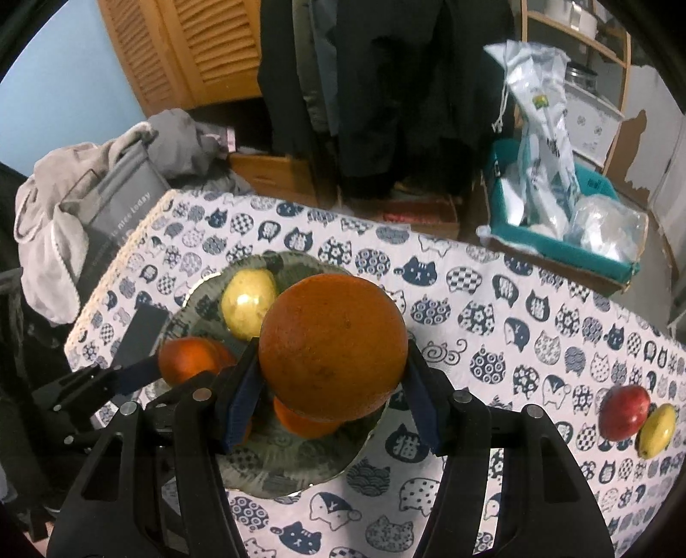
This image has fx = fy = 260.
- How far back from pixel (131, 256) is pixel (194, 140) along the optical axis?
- The extra depth of pixel (194, 140) over pixel (131, 256) is 221 mm.
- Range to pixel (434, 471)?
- The range from the camera to pixel (434, 471) is 166 mm.
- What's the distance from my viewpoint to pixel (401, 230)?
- Pixel (401, 230) has a depth from the camera of 310 mm.
